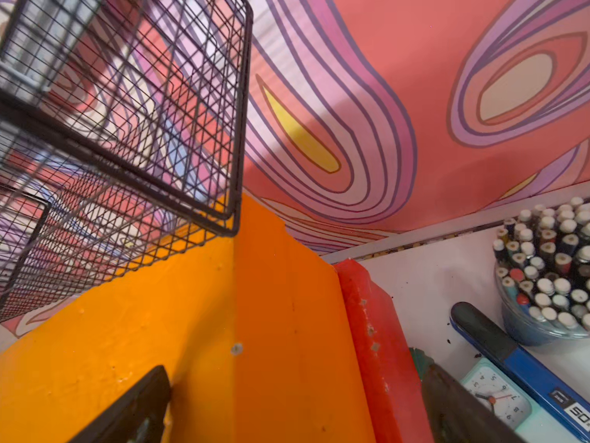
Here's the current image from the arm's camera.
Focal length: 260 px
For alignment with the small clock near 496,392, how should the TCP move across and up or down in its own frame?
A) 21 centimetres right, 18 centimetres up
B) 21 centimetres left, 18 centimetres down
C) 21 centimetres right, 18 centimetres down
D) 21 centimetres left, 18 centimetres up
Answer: C
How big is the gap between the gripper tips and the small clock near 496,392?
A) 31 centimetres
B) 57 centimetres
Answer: A
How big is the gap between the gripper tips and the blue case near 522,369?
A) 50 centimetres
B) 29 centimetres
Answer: B
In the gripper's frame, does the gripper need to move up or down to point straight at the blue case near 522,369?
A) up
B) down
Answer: B
